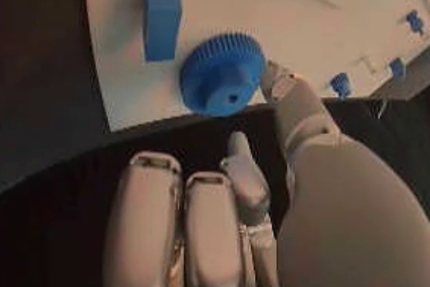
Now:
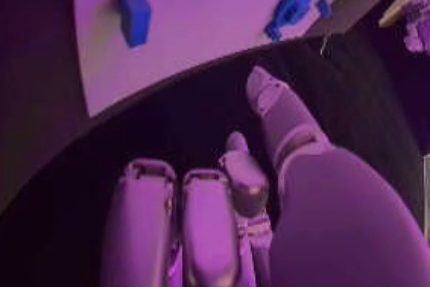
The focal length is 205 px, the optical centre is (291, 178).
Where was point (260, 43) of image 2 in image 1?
[323, 95]
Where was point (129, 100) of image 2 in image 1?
[158, 127]
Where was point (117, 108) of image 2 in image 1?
[142, 131]
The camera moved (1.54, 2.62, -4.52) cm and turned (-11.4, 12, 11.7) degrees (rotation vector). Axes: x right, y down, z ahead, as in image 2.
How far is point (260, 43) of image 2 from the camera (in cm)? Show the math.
In image 1: (323, 95)
Lens distortion: too large to triangulate
Estimated depth ≈ 28.5 cm
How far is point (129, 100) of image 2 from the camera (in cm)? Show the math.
In image 1: (158, 127)
Lens distortion: too large to triangulate
Estimated depth ≈ 15.3 cm
